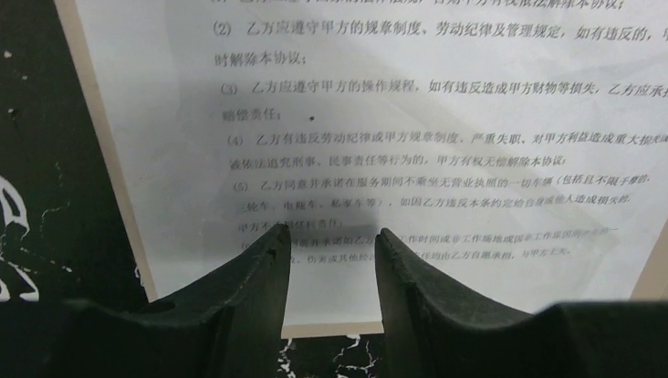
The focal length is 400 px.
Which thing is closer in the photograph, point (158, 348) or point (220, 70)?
point (158, 348)

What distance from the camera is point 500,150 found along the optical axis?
13.8cm

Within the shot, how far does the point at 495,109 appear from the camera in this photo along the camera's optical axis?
0.130 metres

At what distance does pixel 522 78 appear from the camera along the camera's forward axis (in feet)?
0.412

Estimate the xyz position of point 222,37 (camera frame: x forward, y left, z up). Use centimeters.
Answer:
(11.3, 3.2, 4.3)

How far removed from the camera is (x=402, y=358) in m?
0.088

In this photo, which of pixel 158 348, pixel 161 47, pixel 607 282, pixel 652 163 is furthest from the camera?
pixel 607 282

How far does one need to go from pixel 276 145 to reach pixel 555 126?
0.317 ft

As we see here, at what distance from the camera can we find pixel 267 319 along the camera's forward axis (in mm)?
102

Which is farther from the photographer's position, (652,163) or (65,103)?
(652,163)

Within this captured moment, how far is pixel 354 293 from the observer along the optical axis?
170mm

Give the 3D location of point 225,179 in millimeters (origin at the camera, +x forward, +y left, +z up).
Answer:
(137, 37, 3)

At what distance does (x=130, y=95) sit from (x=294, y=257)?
0.268ft

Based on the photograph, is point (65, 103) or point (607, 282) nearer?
point (65, 103)

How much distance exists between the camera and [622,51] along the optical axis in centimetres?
12.3

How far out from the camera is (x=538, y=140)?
0.451 ft

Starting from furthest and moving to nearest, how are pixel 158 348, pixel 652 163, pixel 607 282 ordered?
pixel 607 282
pixel 652 163
pixel 158 348

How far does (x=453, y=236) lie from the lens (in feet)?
0.517

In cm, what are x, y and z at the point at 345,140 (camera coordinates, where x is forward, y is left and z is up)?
(13.3, -0.4, 1.6)

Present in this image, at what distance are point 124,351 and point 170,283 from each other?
0.423ft

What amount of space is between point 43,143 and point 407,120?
11.8 cm

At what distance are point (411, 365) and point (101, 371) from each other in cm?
5.9

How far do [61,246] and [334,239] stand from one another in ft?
0.335
